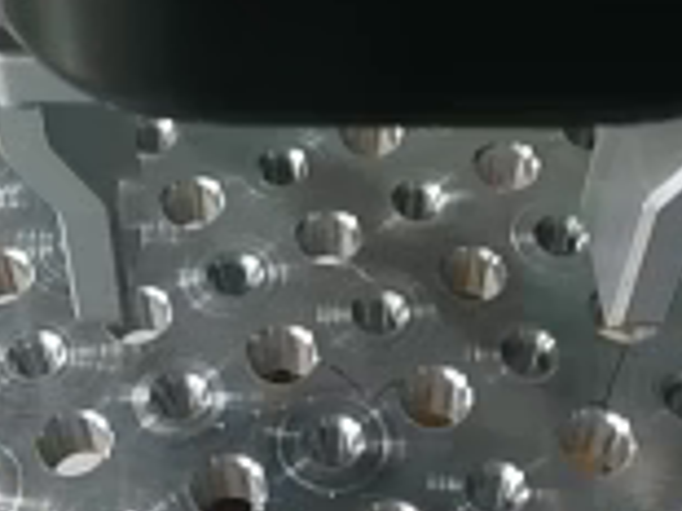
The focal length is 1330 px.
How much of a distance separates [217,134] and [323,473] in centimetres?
5.7

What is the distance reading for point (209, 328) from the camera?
173 mm

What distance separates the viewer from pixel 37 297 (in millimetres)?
175

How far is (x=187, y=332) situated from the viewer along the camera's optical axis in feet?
0.57

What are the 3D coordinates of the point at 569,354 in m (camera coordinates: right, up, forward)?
(0.029, -0.013, 0.172)

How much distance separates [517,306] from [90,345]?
0.06 m

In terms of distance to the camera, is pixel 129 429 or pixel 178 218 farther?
pixel 178 218

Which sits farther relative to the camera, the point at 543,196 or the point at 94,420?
the point at 543,196

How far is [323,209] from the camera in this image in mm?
185

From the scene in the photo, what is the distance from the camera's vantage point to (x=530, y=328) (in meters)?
0.17

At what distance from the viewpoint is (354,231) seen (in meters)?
0.18

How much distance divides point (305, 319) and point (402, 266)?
0.61 inches

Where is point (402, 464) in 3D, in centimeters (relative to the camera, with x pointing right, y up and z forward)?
(0.7, -2.5, 16.2)

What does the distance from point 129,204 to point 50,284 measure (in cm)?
1.7

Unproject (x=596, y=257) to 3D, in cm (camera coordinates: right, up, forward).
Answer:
(3.3, 0.0, 17.6)

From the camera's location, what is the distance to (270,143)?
0.632ft

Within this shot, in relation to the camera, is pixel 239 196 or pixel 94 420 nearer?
pixel 94 420

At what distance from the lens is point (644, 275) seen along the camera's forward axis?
16.7cm

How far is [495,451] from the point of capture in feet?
0.54

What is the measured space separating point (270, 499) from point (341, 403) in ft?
0.05
